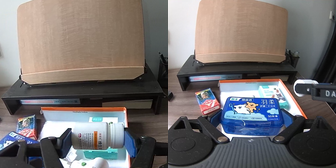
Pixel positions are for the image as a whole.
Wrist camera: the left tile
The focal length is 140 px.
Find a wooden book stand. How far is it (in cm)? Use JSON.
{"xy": [81, 35], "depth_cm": 35.8}
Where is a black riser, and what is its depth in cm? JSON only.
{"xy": [83, 89], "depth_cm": 36.8}
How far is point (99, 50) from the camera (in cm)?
36.8
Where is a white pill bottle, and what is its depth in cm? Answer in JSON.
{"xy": [96, 135], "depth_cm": 12.5}
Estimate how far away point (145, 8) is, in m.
0.391
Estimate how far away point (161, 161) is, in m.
0.253
